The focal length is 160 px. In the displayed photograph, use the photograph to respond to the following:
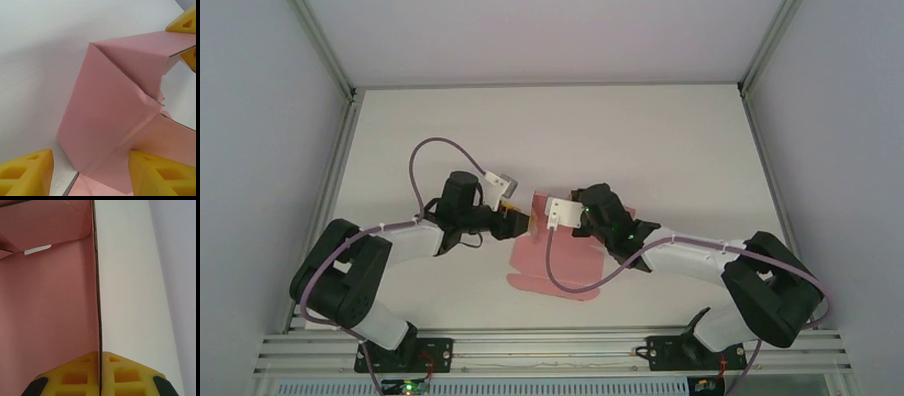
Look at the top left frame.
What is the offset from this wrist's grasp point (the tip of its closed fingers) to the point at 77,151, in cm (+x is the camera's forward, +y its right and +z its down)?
(2.7, -1.3, 0.6)

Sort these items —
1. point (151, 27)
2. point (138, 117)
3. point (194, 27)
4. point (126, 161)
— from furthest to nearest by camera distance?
point (151, 27) > point (194, 27) > point (126, 161) > point (138, 117)

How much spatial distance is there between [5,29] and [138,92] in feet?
0.573

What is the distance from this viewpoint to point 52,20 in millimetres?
215

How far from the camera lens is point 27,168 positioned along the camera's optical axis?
68 mm

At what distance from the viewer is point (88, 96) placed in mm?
93

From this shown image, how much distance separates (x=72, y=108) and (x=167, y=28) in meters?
0.106

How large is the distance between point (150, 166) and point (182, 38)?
0.264 ft

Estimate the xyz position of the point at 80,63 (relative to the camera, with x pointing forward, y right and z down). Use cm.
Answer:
(21.0, -2.4, -4.5)

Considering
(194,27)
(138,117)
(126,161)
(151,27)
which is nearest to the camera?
(138,117)

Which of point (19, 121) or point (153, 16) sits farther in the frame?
point (153, 16)

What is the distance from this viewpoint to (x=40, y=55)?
18.3 cm

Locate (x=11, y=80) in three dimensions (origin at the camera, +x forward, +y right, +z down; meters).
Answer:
(0.153, -0.085, -0.017)

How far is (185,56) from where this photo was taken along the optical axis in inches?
5.26

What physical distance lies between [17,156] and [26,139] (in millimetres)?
16

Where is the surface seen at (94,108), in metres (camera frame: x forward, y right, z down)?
(0.091, -0.002, 0.006)

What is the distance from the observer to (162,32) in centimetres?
12.5

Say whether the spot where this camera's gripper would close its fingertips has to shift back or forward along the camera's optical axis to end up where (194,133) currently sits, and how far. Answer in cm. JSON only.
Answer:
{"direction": "back", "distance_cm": 1.9}

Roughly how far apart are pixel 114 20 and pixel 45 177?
0.294 m

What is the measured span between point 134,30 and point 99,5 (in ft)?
0.275

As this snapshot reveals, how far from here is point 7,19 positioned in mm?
179

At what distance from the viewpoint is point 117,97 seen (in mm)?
78

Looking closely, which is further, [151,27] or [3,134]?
[151,27]

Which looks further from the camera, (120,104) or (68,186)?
(68,186)

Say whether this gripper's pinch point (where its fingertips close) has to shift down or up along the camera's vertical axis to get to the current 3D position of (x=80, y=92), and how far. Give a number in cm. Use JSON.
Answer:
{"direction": "up", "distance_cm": 3.8}

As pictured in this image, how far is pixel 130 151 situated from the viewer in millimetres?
91

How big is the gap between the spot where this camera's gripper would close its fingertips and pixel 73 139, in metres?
0.030
